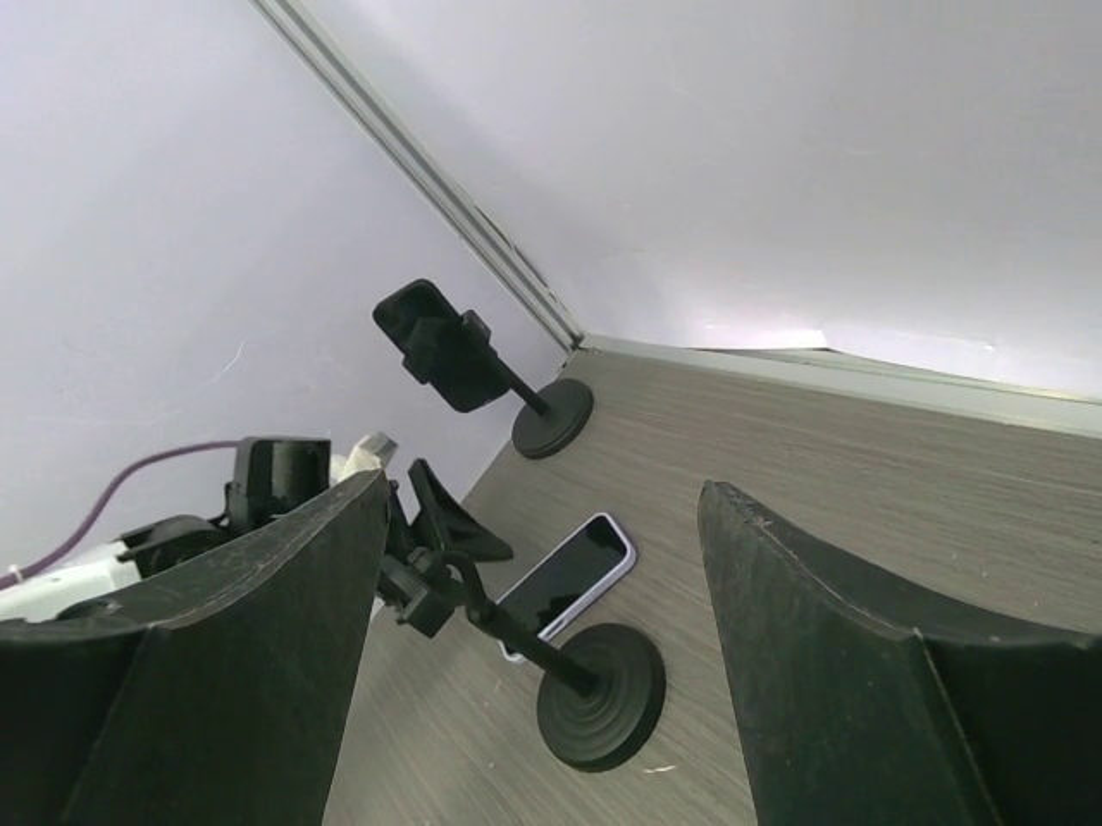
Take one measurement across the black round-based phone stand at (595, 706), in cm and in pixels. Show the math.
Actual size ≈ 10.9 cm
Edges: (562, 761), (641, 634)
Apparent size = √((641 - 562)² + (761 - 634)²) = 150 px
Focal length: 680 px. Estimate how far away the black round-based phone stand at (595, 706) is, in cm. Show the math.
Depth = focal length × actual size / apparent size = 680 × 10.9 / 150 = 49.4 cm
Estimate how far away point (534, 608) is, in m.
0.619
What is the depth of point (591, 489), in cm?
69.2
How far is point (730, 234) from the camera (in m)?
0.576
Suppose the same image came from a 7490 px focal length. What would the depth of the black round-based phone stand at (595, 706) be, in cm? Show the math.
Depth = focal length × actual size / apparent size = 7490 × 10.9 / 150 = 544.3 cm
